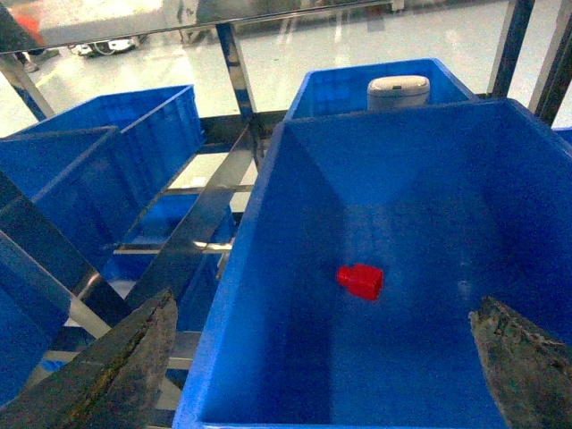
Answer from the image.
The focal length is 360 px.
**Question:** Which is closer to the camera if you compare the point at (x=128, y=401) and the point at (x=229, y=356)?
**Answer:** point at (x=128, y=401)

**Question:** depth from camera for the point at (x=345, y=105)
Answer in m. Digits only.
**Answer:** 0.951

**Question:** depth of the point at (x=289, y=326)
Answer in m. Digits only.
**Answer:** 0.459

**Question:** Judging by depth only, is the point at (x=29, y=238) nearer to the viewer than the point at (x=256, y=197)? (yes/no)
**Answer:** yes

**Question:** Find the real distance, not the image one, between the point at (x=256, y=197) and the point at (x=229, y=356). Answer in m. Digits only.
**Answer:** 0.186

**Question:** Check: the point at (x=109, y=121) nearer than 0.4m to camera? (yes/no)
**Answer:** no

